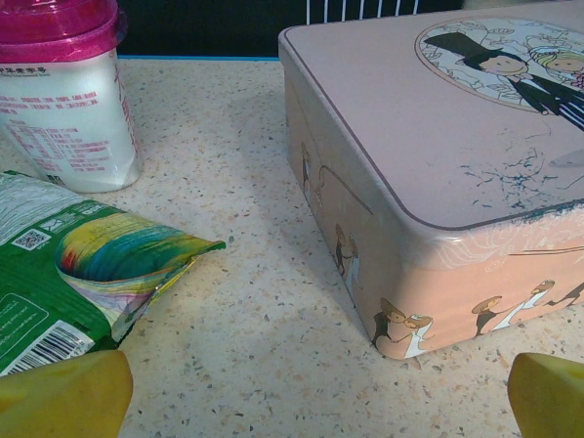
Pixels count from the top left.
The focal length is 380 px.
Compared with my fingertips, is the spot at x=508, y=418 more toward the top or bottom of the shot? Bottom.
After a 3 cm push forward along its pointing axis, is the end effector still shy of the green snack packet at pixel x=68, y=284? Yes.
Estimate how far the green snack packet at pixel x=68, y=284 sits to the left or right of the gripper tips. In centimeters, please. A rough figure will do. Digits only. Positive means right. -11
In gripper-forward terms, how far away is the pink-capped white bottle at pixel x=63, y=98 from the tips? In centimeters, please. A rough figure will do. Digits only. 13
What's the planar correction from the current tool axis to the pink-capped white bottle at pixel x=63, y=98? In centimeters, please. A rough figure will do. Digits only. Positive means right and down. -13, -5
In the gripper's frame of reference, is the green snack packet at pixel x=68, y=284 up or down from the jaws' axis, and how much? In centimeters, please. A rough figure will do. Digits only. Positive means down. 2
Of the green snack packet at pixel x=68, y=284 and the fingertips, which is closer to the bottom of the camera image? The fingertips.
